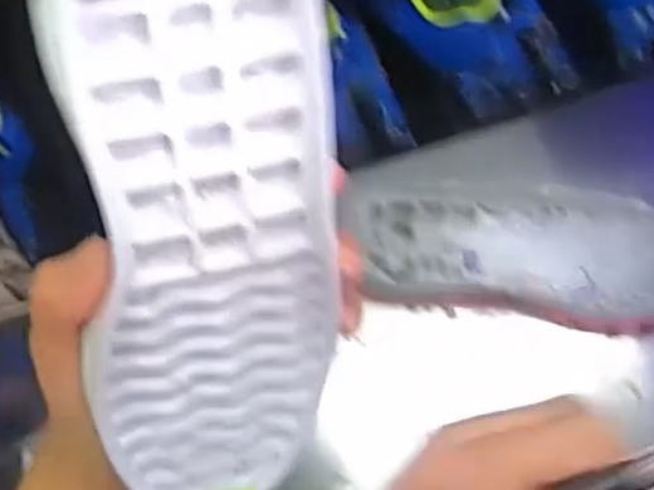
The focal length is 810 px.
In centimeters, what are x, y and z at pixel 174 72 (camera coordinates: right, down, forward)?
(-4.1, -4.6, 21.6)

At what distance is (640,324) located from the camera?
50.6 cm

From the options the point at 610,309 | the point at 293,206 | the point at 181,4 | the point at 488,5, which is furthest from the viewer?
the point at 488,5

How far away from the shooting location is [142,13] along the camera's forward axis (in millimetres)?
206

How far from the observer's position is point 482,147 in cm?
56.5

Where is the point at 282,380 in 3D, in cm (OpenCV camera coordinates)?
(-1.6, 5.0, 29.8)

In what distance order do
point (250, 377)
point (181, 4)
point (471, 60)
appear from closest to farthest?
1. point (181, 4)
2. point (250, 377)
3. point (471, 60)

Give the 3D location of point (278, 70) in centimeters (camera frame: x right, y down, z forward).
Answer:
(-1.4, -5.0, 23.2)

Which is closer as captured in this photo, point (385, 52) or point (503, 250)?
point (503, 250)

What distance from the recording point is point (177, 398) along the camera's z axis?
0.940 ft

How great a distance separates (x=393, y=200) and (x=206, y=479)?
0.868 ft

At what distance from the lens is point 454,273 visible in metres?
0.51

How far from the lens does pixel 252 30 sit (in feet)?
0.72

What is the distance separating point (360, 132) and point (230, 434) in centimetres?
33.7

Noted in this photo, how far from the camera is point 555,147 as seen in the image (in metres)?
0.59

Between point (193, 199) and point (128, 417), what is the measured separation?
92mm

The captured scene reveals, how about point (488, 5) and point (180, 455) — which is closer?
point (180, 455)

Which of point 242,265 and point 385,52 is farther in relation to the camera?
point 385,52

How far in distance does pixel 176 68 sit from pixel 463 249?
333 mm

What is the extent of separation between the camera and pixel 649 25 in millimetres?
645

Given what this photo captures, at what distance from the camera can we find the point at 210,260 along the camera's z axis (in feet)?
0.83

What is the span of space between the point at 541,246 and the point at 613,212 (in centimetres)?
5.6

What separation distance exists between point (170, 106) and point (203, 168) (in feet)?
0.07
